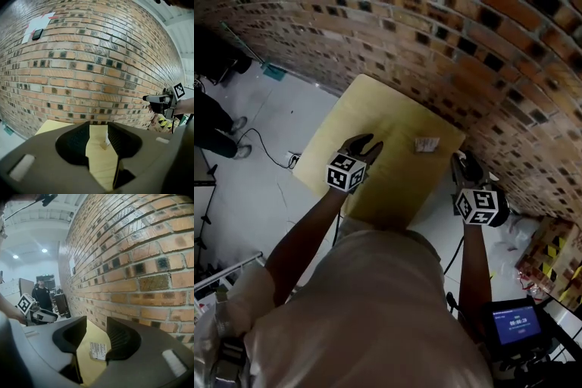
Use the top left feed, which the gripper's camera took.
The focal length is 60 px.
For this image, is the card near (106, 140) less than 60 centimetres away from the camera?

Yep.

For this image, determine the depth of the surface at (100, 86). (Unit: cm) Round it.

Somewhere near 39 centimetres.

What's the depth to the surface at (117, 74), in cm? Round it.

Close to 38 centimetres.

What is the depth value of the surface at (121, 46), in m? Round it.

I'd estimate 0.31 metres.

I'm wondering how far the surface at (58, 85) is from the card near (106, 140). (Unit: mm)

About 498 millimetres, straight-line.

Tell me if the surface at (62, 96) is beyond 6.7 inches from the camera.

Yep.

